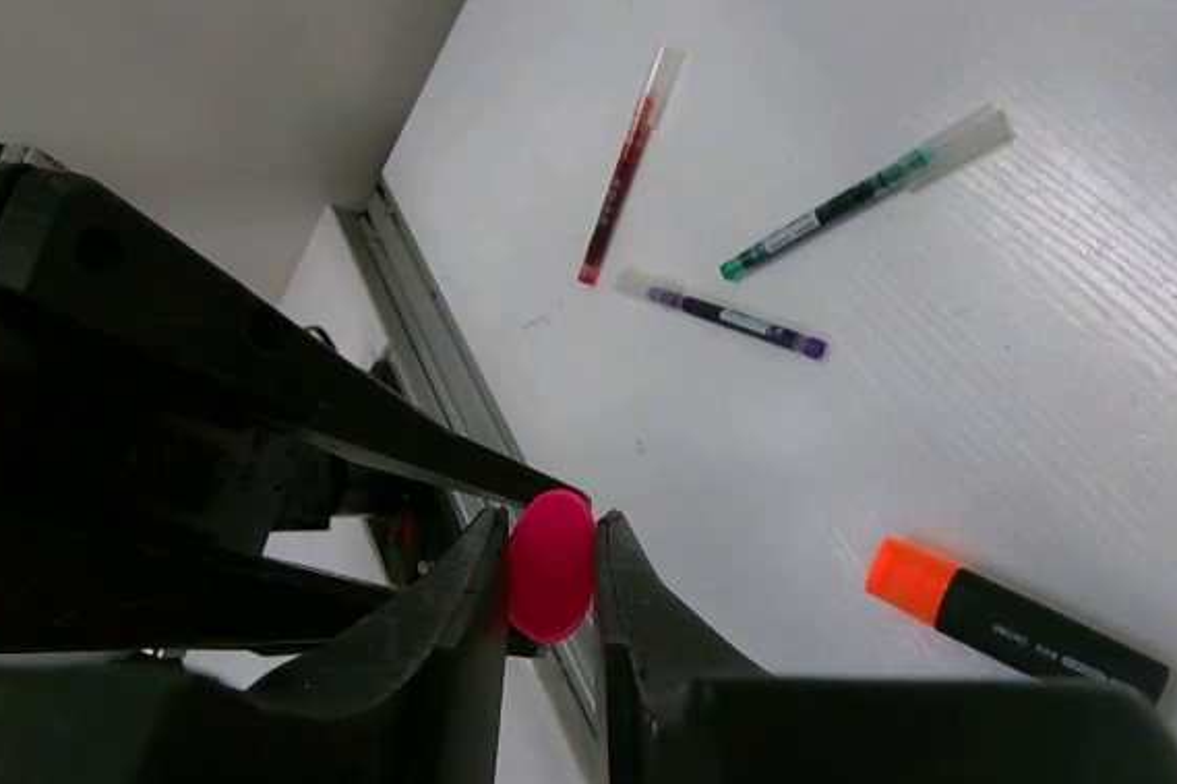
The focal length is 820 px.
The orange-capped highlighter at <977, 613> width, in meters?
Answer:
0.025 m
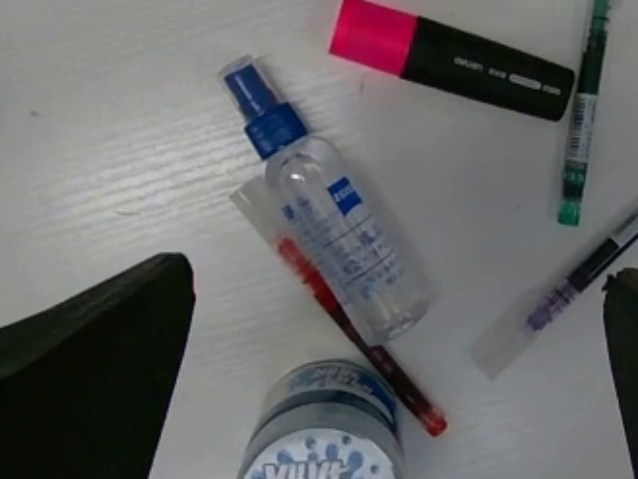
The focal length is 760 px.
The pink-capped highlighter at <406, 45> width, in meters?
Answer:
0.026 m
